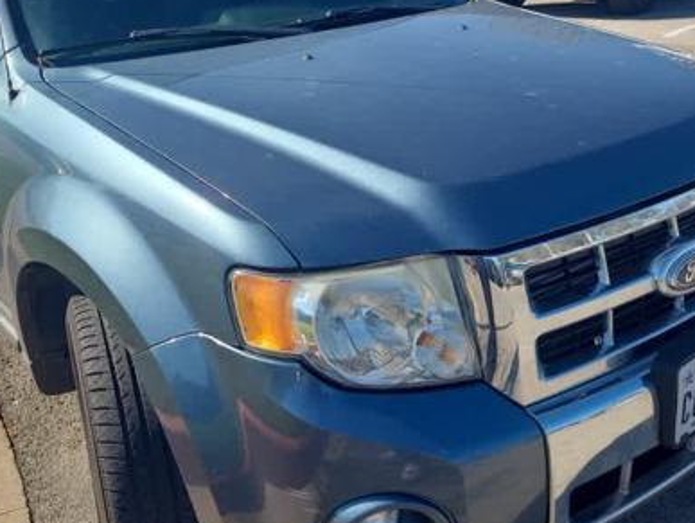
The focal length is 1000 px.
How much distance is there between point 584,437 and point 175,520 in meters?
0.91

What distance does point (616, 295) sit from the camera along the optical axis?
214 centimetres

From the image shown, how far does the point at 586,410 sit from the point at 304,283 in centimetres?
64

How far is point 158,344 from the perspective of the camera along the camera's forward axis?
207 centimetres

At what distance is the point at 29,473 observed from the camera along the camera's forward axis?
3.32m

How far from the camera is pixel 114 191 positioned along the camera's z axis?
223 centimetres

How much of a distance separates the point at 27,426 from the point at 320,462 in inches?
80.3

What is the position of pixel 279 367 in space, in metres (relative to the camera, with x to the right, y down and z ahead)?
(-0.13, 0.20, 1.92)

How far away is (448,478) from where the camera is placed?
1911 mm

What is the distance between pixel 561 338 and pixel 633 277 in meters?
0.23

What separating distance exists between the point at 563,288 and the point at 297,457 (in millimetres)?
651

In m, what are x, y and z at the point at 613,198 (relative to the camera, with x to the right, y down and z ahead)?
(0.56, -0.13, 2.12)

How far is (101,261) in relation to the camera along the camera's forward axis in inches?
86.6

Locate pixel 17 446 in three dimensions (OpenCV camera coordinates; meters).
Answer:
(-1.15, 0.64, 3.48)

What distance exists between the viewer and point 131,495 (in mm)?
2231

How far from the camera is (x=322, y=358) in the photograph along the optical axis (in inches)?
76.2

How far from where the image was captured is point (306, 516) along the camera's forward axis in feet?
6.34

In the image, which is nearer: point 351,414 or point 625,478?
point 351,414

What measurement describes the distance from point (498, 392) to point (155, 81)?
1.23 meters

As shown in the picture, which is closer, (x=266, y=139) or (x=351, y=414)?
(x=351, y=414)
